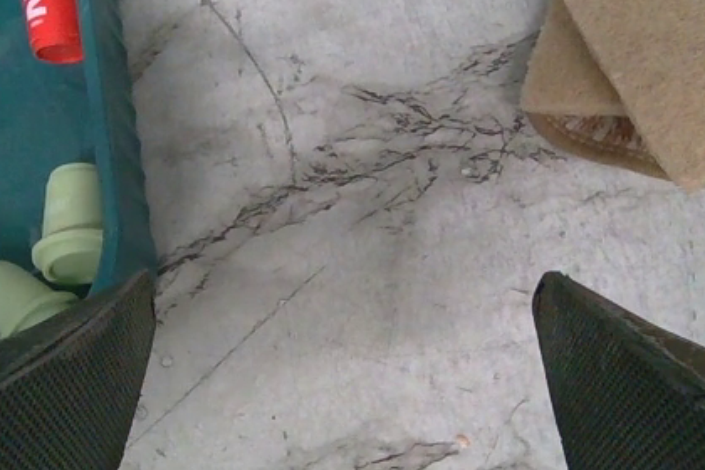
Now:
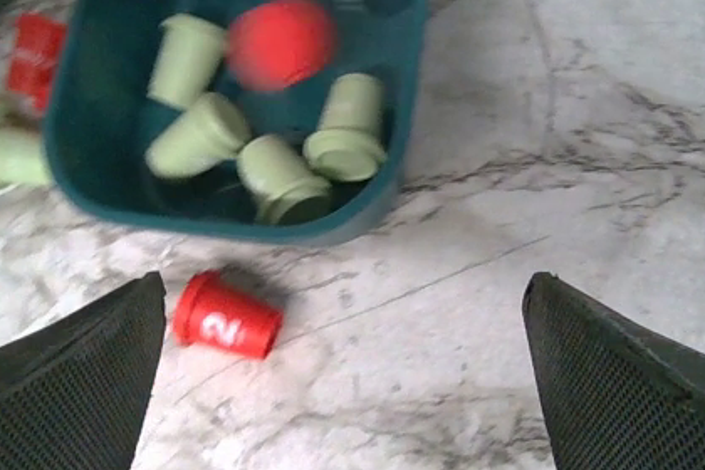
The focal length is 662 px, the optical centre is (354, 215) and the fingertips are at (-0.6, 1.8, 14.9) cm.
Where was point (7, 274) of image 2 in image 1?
out of view
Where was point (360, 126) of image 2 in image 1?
[88, 221]
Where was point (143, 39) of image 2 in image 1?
out of view
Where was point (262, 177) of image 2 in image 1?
out of view
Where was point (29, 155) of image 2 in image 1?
out of view
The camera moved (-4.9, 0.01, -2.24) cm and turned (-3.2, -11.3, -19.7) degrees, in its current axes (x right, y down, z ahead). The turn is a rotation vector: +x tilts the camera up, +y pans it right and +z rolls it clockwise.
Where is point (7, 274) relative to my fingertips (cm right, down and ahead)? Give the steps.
Match in image 1: out of view, so can't triangulate
Depth ≈ 34.9 cm
Right of the camera ≈ -18.5 cm
Down from the camera ≈ 3.1 cm
From the fingertips = (right, down, depth) - fingertips = (-18.5, 3.1, 34.9) - (-0.6, 1.8, 14.9) = (-17.9, 1.3, 20.0) cm
Between the fingers? no
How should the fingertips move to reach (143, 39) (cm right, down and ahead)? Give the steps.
Match in image 1: out of view, so can't triangulate
Depth ≈ 34.2 cm
Right of the camera = (x - centre x) × depth / focal length = (143 - 354) × 34.2 / 662 = -10.9 cm
Down from the camera = (y - centre y) × depth / focal length = (39 - 215) × 34.2 / 662 = -9.1 cm
From the fingertips = (right, down, depth) - fingertips = (-10.9, -9.1, 34.2) - (-0.6, 1.8, 14.9) = (-10.3, -10.9, 19.3) cm
Between the fingers? no
